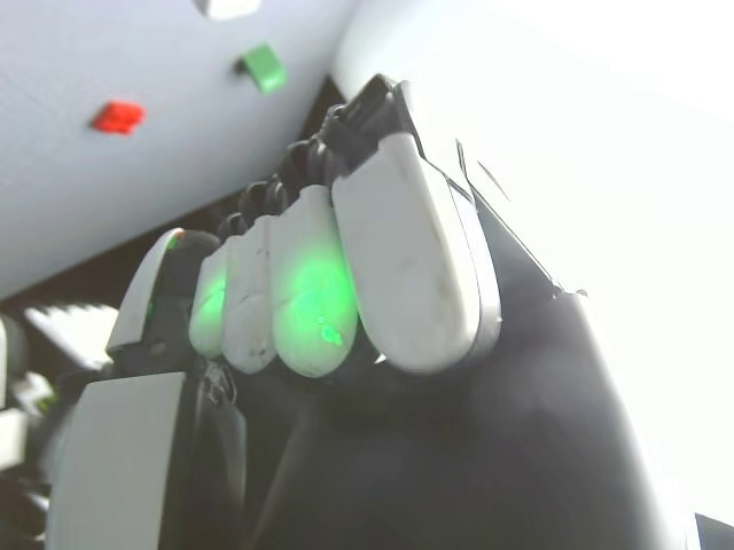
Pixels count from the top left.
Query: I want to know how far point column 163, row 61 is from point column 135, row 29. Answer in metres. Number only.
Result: 0.064
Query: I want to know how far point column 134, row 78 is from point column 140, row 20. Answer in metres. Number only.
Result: 0.081
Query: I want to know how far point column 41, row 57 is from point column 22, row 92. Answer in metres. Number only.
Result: 0.044
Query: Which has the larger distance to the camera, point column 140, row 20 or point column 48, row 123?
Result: point column 48, row 123
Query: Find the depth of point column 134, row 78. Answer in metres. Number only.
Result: 0.372
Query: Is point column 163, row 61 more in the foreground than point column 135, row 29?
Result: nope
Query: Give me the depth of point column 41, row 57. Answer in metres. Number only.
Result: 0.277
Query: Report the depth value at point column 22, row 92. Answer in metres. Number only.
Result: 0.298
